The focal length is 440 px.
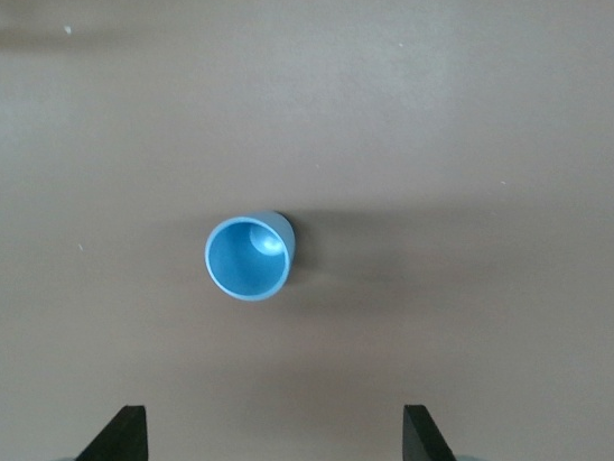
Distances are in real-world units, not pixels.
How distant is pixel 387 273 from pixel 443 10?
271 millimetres

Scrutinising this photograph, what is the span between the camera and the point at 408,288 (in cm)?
49.6

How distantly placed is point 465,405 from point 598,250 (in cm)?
23.5

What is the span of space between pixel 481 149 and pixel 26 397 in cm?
68.8

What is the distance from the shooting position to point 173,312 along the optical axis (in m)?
0.54

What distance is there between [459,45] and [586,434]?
0.48m

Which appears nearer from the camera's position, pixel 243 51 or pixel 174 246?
pixel 243 51

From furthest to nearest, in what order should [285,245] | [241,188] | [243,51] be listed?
1. [241,188]
2. [243,51]
3. [285,245]

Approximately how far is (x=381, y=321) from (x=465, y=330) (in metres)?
0.10

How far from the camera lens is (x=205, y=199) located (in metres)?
0.50

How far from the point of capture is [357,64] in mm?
442

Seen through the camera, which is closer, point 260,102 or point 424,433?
point 424,433

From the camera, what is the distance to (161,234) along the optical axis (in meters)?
0.52

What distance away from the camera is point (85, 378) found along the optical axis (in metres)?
0.59

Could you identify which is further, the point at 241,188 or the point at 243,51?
the point at 241,188

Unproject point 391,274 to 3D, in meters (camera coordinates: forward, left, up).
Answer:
(0.495, -0.096, -0.050)

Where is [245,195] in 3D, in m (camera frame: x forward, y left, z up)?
(0.493, 0.069, 0.039)

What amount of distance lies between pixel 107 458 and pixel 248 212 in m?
0.39

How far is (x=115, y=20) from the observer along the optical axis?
46.0cm

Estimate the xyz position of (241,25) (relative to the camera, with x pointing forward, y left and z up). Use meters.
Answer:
(0.446, 0.066, 0.207)

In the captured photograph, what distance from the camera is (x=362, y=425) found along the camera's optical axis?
0.55m

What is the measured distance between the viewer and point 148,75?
0.47 meters

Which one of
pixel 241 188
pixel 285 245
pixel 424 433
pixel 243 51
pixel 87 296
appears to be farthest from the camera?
pixel 87 296
